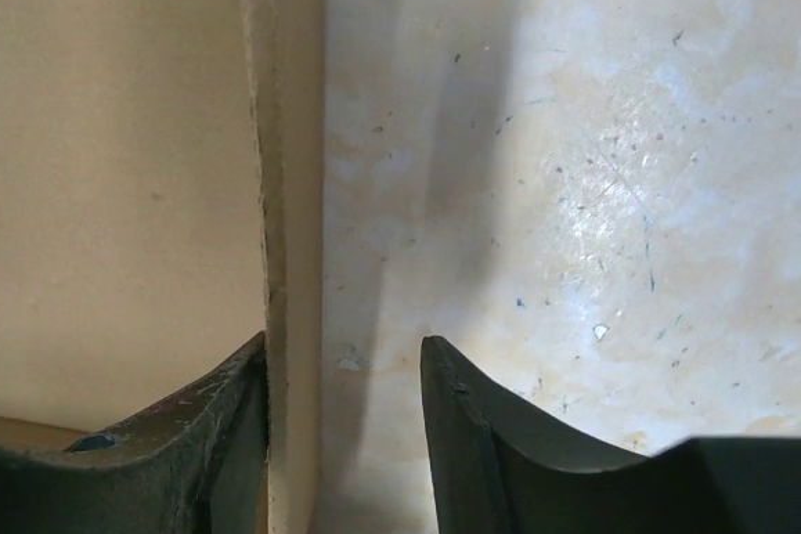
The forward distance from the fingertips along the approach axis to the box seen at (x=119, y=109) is 0.069 m.
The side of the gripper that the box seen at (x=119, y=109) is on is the left.
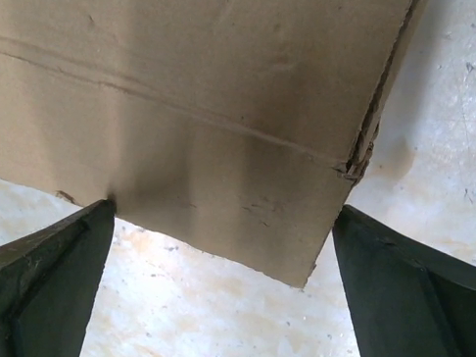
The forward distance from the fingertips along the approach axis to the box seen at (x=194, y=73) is 0.008 m.
